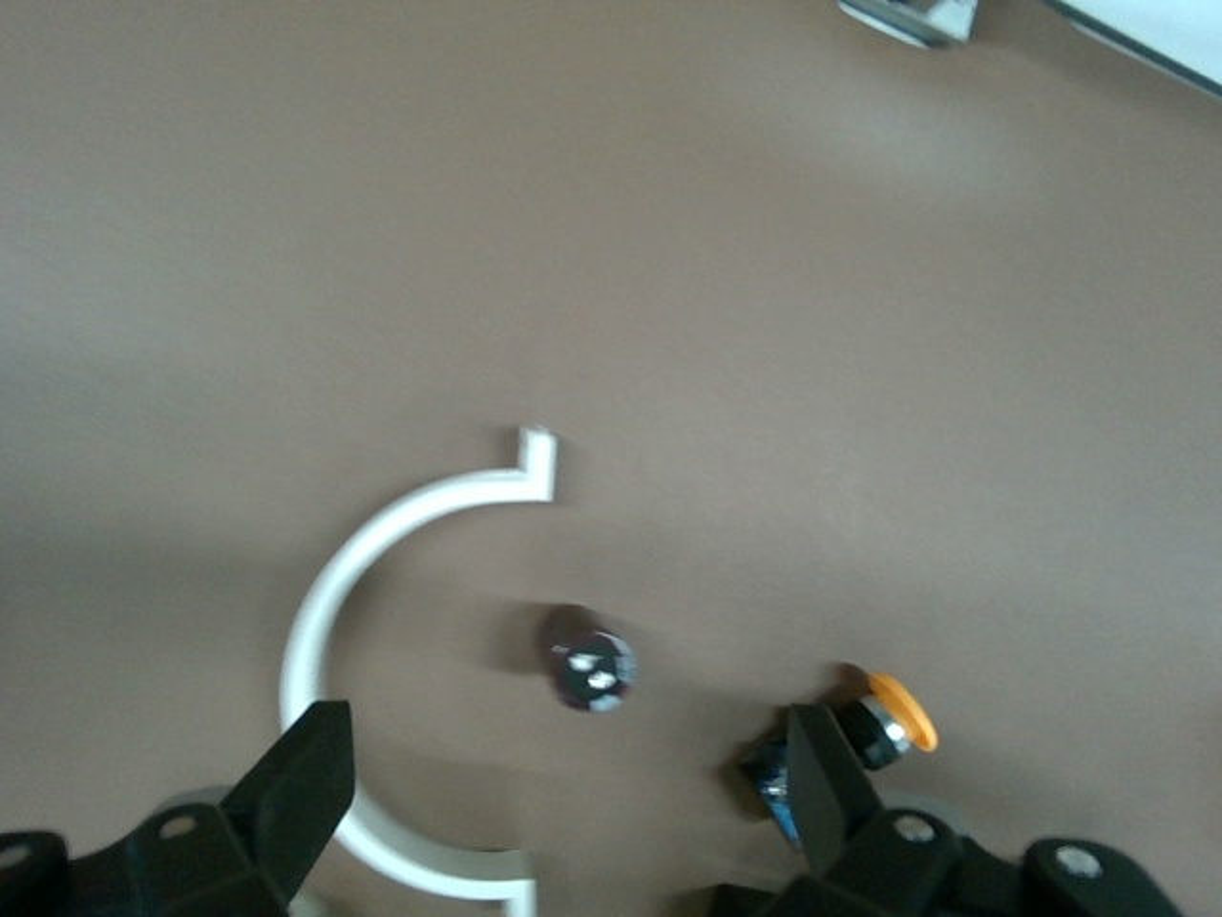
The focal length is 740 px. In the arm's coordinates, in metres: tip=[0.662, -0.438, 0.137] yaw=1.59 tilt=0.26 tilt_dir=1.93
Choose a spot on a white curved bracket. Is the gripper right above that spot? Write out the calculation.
White curved bracket: at (350, 568)
Spot straight below the gripper: (509, 622)
Gap right in the picture ≈ -0.057 m
Gap up in the picture ≈ 0.028 m
Picture right, in the arm's axes = (cos(yaw), sin(yaw)) = (cos(1.59), sin(1.59)) = (-0.019, 1.000)
Picture up, in the arm's axes = (-sin(yaw), cos(yaw)) = (-1.000, -0.019)
Move = gap right * picture right + gap up * picture up = -0.057 * (-0.019, 1.000) + 0.028 * (-1.000, -0.019) = (-0.027, -0.058) m
Goal = tip + move = (0.662, -0.438) + (-0.027, -0.058) = (0.635, -0.496) m
Length of the move = sqrt((-0.027)^2 + (-0.058)^2) = 0.064 m
Lined up (within 0.02 m)? 0.064 >= 0.02, so no
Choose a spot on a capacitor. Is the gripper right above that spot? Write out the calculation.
Capacitor: at (589, 660)
Spot straight below the gripper: (509, 622)
Gap right in the picture ≈ 0.023 m
Gap up in the picture ≈ -0.005 m
Picture right, in the arm's axes = (cos(yaw), sin(yaw)) = (cos(1.59), sin(1.59)) = (-0.019, 1.000)
Picture up, in the arm's axes = (-sin(yaw), cos(yaw)) = (-1.000, -0.019)
Move = gap right * picture right + gap up * picture up = 0.023 * (-0.019, 1.000) + (-0.005) * (-1.000, -0.019) = (0.005, 0.023) m
Goal = tip + move = (0.662, -0.438) + (0.005, 0.023) = (0.667, -0.415) m
Length of the move = sqrt(0.005^2 + 0.023^2) = 0.024 m
Lined up (within 0.02 m)? 0.024 >= 0.02, so no
